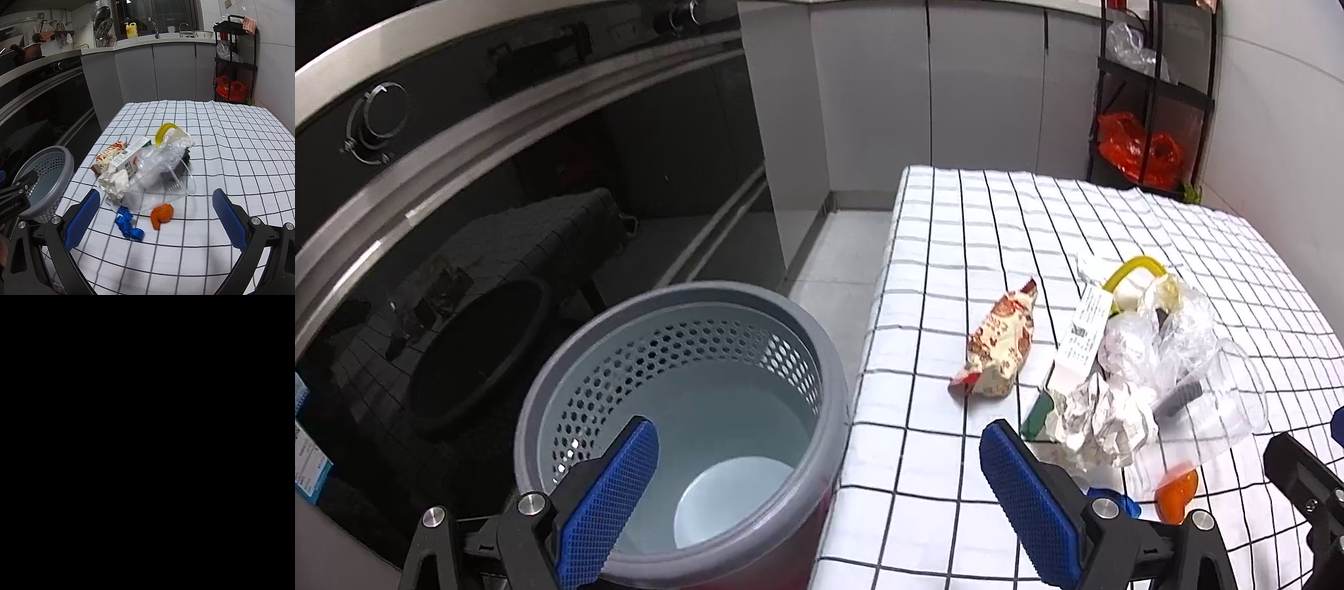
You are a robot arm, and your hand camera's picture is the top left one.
**Question:** The blue scrap near [128, 225] further away than the checked tablecloth near [246, 159]? Format: JSON
**Answer:** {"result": false}

**Question:** is the red-patterned snack wrapper near [107, 157] further away than 6 in from cam
Format: JSON
**Answer:** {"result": true}

**Question:** Tell me which of the orange peel near [162, 213] and the white carton near [130, 157] is more distant from the lens. Format: JSON
**Answer:** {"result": "white carton"}

**Question:** the depth at the point at [219, 153]? Give it in inches. Format: JSON
**Answer:** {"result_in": 11.7}

**Question:** What distance separates the black shelf rack near [243, 65] from the checked tablecloth near [246, 159]? Give it in inches. Format: JSON
**Answer:** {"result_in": 28.8}

